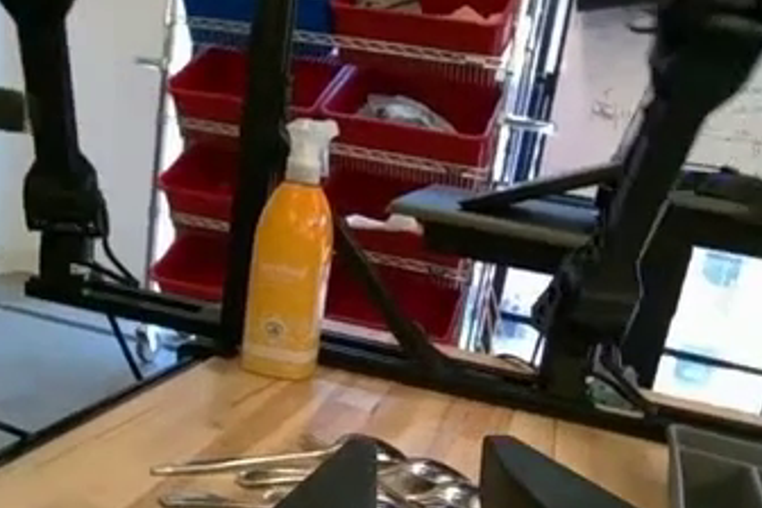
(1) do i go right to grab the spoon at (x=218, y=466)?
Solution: no
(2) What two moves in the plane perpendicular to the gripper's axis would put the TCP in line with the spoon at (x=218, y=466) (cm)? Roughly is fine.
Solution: left: 12 cm / down: 21 cm
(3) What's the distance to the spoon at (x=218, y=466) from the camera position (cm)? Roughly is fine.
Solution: 53 cm
